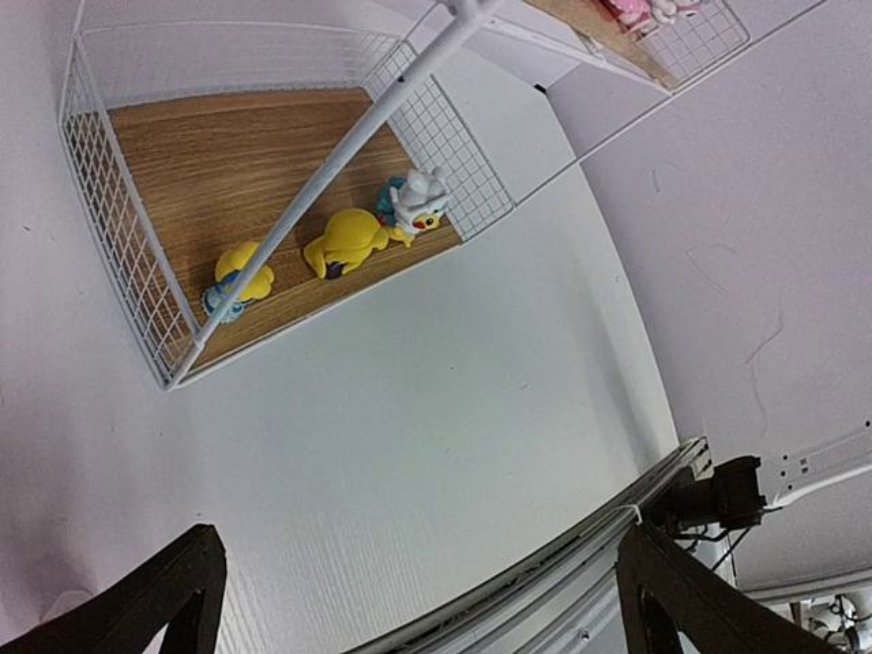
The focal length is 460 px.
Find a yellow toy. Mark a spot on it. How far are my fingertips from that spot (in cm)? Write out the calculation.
Where the fingertips would meet: pixel (421, 559), depth ~ 9.3 cm
Yellow toy: pixel (356, 232), depth ~ 27.9 cm
Ahead = object depth - fingertip depth = 27.9 - 9.3 = 18.6 cm
Right of the fingertips ~ -4.1 cm
Down from the fingertips ~ -10.6 cm
Total distance = sqrt(ahead**2 + right**2 + down**2) = sqrt(18.6**2 + (-4.1)**2 + (-10.6)**2) = 21.8 cm
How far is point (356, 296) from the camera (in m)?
0.340
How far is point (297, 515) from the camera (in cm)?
25.0
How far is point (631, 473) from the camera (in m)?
0.519
